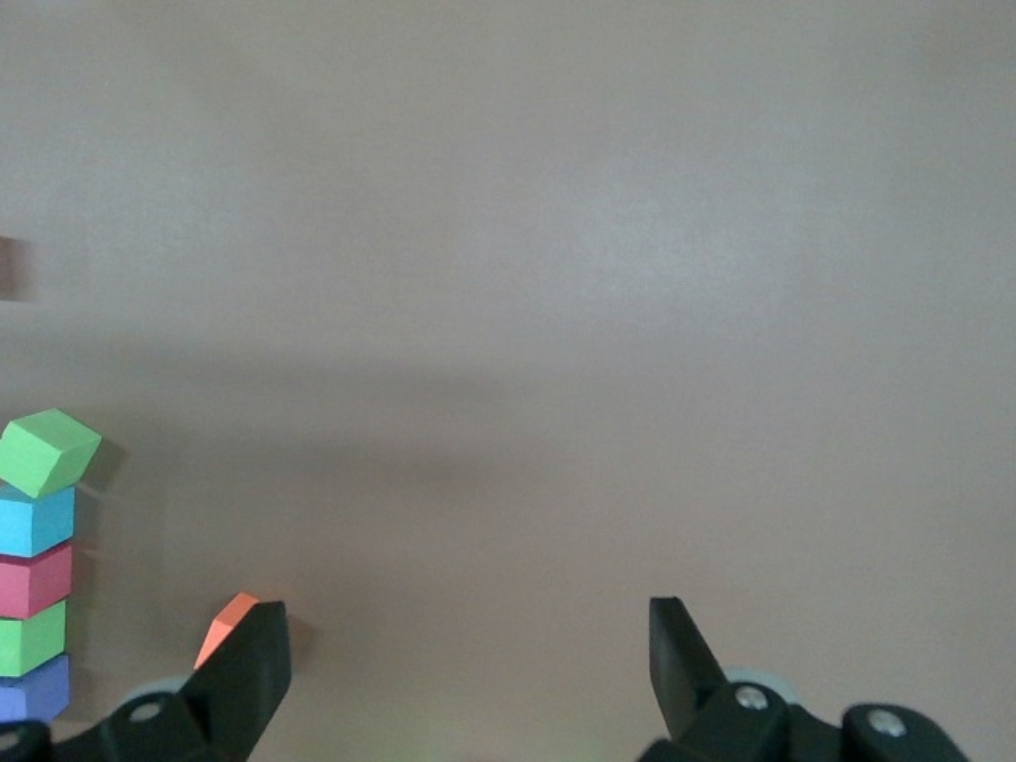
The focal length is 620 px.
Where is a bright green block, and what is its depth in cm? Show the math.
Location: (48, 448)
Edges: (20, 490), (66, 414)
Apparent size = √((66 - 20)² + (490 - 414)²) = 89 px
Actual size ≈ 8.9 cm
Depth = focal length × actual size / apparent size = 620 × 8.9 / 89 = 62.0 cm
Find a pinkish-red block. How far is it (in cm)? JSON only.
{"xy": [34, 583], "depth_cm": 65.2}
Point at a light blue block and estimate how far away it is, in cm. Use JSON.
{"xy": [34, 524], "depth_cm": 63.3}
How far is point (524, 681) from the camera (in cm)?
69.7
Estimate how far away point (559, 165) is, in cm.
60.9
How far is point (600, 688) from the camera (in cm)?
69.3
